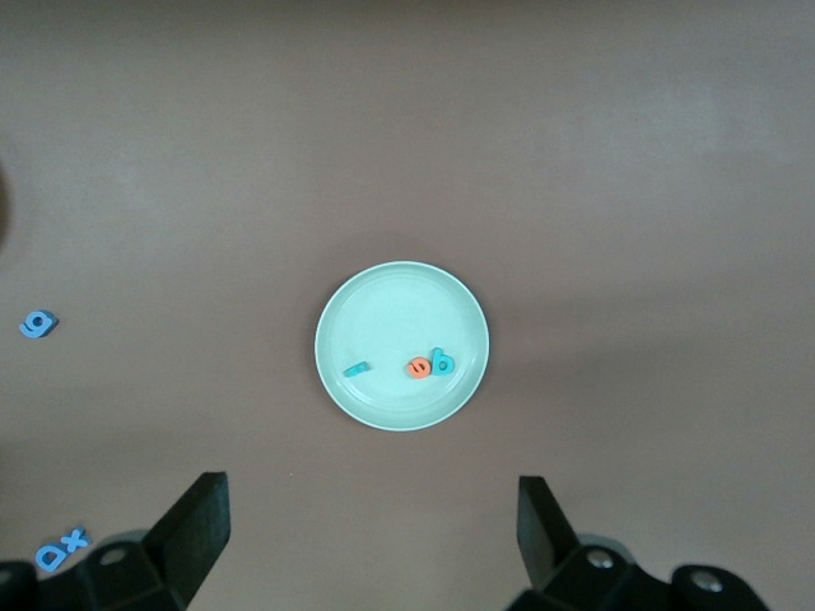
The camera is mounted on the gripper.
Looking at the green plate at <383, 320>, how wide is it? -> The green plate at <383, 320> is roughly 20.0 centimeters across.
